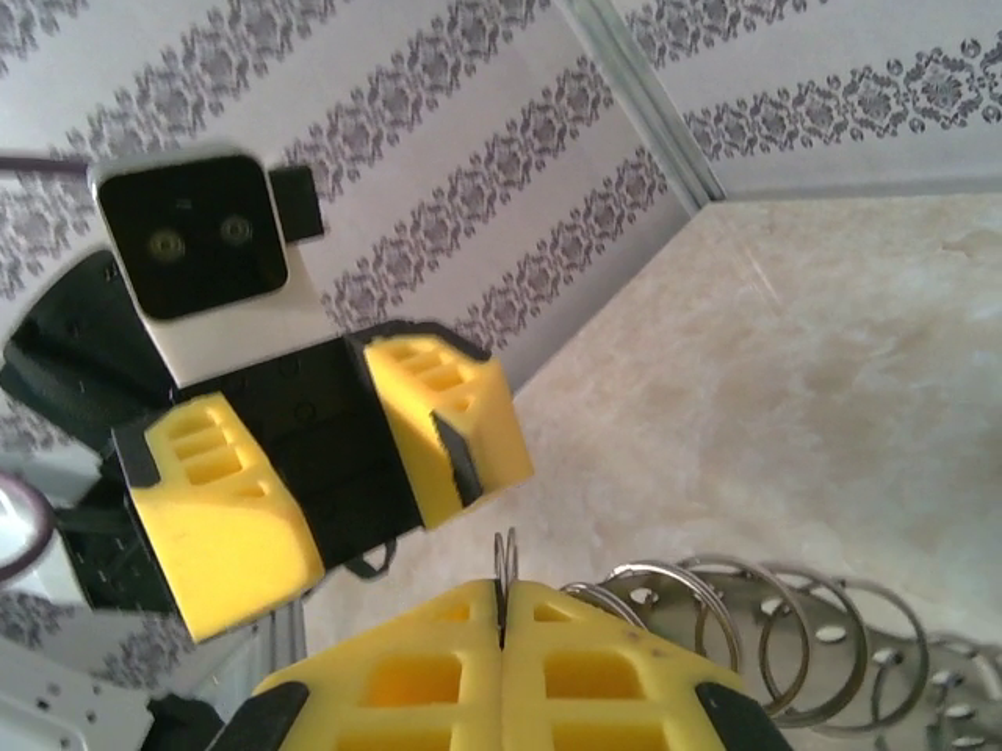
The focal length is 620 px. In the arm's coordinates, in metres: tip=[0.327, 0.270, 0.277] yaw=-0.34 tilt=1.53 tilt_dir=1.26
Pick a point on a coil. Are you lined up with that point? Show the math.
Coil: at (839, 661)
Going straight down, the gripper lands: below the image
Error right in the image ≈ 0.018 m
Error up in the image ≈ 0.133 m
Image right, in the arm's axes = (cos(yaw), sin(yaw)) = (cos(-0.34), sin(-0.34)) = (0.943, -0.333)
Image up, in the arm's axes = (-sin(yaw), cos(yaw)) = (0.333, 0.943)
Move = error right × image right + error up × image up = 0.018 × (0.943, -0.333) + 0.133 × (0.333, 0.943) = (0.061, 0.119) m
New position = tip + move = (0.327, 0.270) + (0.061, 0.119) = (0.388, 0.389) m
Distance to move = √(0.061² + 0.119²) = 0.134 m
Lined up (within 0.02 m)? 0.134 ≥ 0.02, so no
